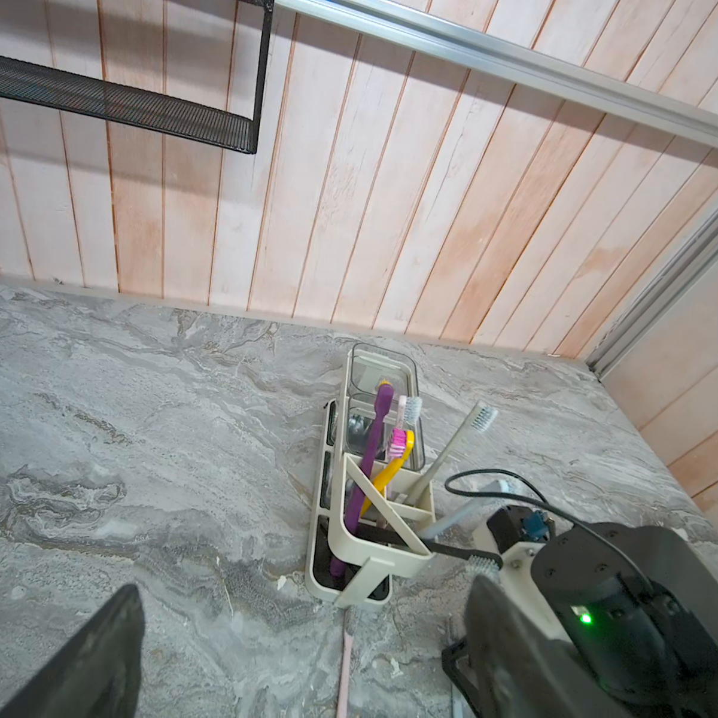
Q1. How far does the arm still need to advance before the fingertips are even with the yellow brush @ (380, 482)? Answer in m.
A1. Roughly 0.187 m.

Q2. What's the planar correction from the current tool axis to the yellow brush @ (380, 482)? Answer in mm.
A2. Right: 61 mm, down: 135 mm.

